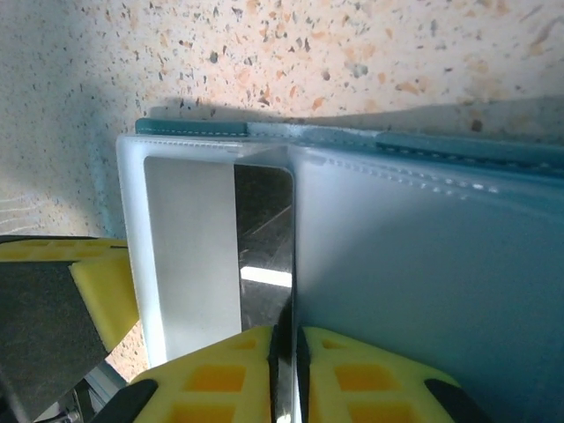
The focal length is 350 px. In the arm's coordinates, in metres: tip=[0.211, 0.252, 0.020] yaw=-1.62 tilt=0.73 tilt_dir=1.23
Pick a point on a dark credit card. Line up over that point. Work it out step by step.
Dark credit card: pixel (263, 239)
Going straight down, the gripper lands at: (290, 341)
Offset right in the picture ≈ -0.008 m
Offset up in the picture ≈ 0.028 m
Picture right, in the arm's axes = (cos(yaw), sin(yaw)) = (cos(-1.62), sin(-1.62)) = (-0.049, -0.999)
Picture up, in the arm's axes = (-sin(yaw), cos(yaw)) = (0.999, -0.049)
Move = offset right × picture right + offset up × picture up = -0.008 × (-0.049, -0.999) + 0.028 × (0.999, -0.049) = (0.028, 0.007) m
New position = tip + move = (0.211, 0.252) + (0.028, 0.007) = (0.239, 0.259) m
Distance to move = √(0.028² + 0.007²) = 0.029 m
Lined up already (within 0.02 m)? 0.029 ≥ 0.02, so no
